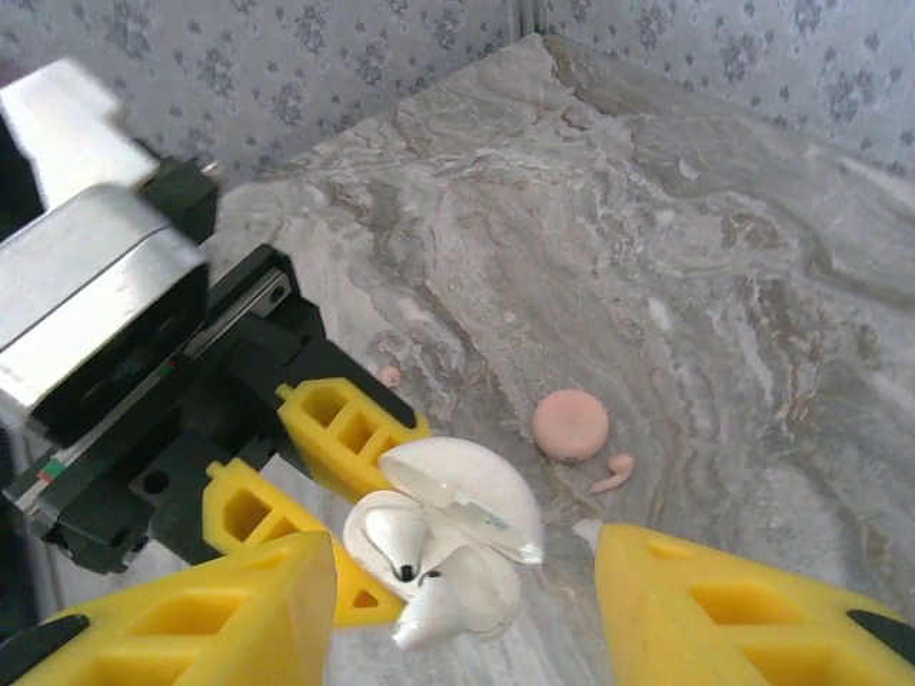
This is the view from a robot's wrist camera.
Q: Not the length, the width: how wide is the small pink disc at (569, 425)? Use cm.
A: Close to 4.9 cm.
